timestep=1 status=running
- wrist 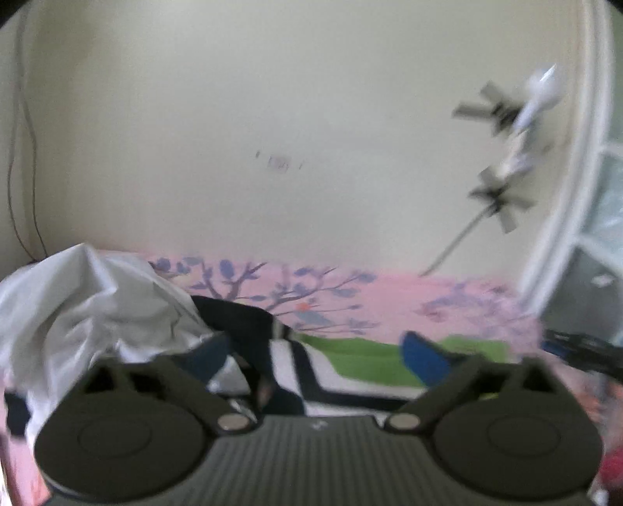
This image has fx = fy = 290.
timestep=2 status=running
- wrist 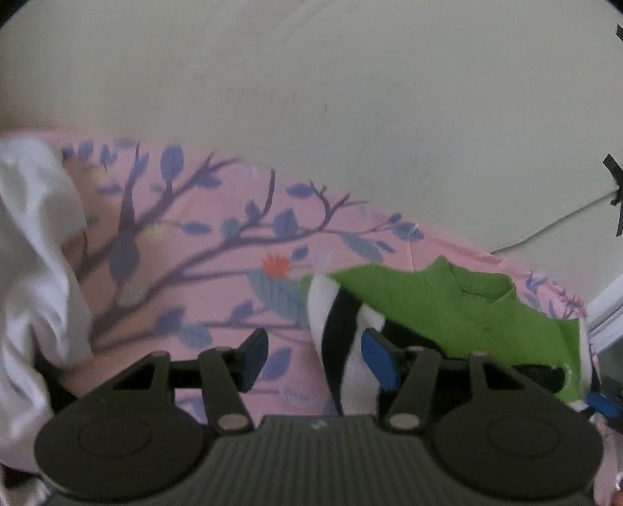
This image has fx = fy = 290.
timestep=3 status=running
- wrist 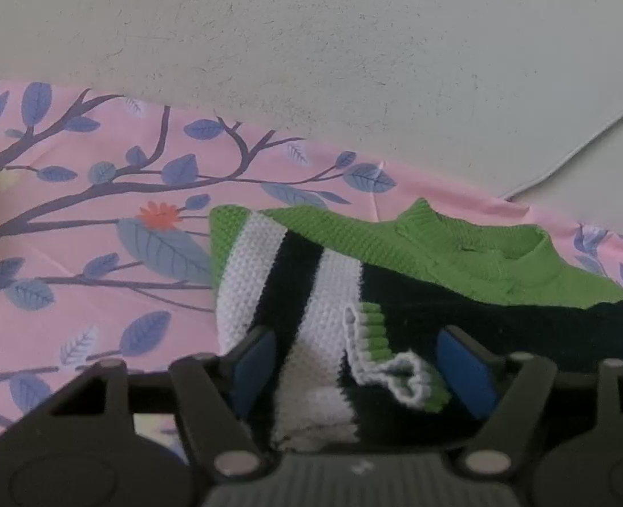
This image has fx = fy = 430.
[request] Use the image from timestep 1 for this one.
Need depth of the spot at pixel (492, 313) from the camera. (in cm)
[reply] 59.9 cm
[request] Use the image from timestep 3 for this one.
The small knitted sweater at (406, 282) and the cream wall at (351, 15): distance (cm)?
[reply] 19.1 cm
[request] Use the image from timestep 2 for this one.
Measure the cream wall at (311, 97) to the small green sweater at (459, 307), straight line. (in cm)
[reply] 25.3 cm
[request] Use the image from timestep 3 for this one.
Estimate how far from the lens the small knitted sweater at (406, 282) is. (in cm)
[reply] 21.1 cm
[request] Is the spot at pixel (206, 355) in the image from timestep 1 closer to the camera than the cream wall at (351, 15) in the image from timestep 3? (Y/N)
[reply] Y
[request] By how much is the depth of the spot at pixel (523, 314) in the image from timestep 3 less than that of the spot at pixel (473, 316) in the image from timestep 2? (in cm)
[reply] 6.1 cm
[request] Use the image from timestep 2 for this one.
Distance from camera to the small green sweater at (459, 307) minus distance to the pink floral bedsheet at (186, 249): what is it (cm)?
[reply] 6.0 cm
